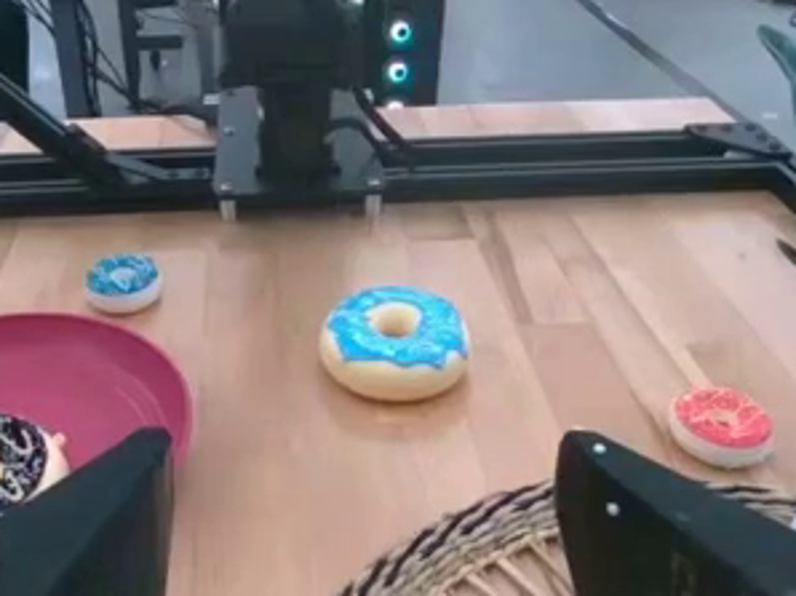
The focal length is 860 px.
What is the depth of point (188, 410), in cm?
43.5
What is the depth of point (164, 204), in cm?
67.1
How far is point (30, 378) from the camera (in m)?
0.483
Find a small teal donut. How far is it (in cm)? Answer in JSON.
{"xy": [426, 348], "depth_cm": 46.5}
